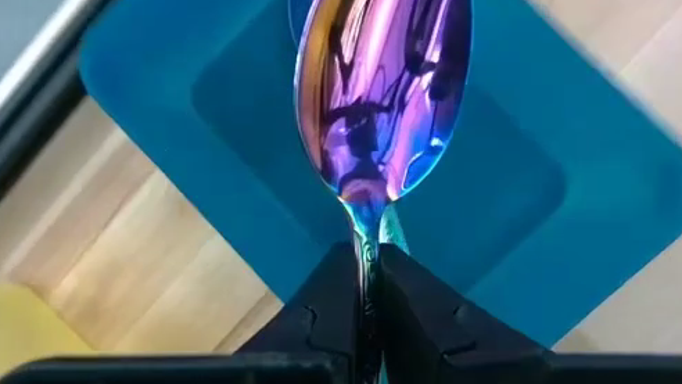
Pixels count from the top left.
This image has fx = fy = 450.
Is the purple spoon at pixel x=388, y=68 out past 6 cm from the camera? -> Yes.
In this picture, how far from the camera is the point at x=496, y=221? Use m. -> I'd say 0.210 m.
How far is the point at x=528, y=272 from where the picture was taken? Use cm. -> Roughly 19.3 cm.
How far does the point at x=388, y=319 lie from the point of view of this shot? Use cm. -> 8.4 cm from the camera.
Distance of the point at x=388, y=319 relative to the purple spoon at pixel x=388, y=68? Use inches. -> 1.9 in
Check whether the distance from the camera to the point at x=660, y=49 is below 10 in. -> Yes.
